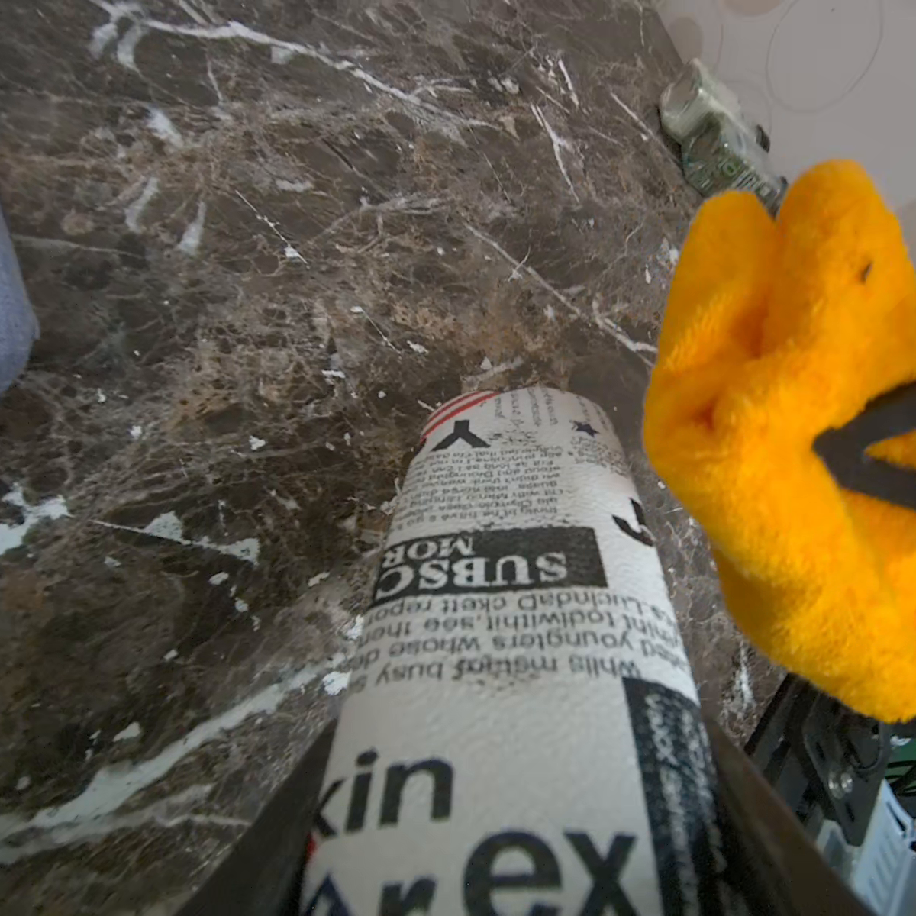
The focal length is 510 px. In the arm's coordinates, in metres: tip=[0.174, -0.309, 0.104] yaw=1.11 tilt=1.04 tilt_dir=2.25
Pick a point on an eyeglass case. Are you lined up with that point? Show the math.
Eyeglass case: at (505, 634)
Going straight down, the gripper lands at: (346, 732)
Offset right in the image ≈ -0.015 m (as if seen from straight overhead; perspective puts the point's pixel right of the landing spot)
Offset up in the image ≈ 0.016 m
Image right, in the arm's axes = (cos(yaw), sin(yaw)) = (cos(1.11), sin(1.11)) = (0.445, 0.896)
Image up, in the arm's axes = (-sin(yaw), cos(yaw)) = (-0.896, 0.445)
Move = offset right · image right + offset up · image up = -0.015 · (0.445, 0.896) + 0.016 · (-0.896, 0.445) = (-0.021, -0.006) m
New position = tip + move = (0.174, -0.309) + (-0.021, -0.006) = (0.153, -0.315) m
Distance to move = √((-0.021)² + (-0.006)²) = 0.022 m
Lined up (within 0.02 m)? 0.022 ≥ 0.02, so no
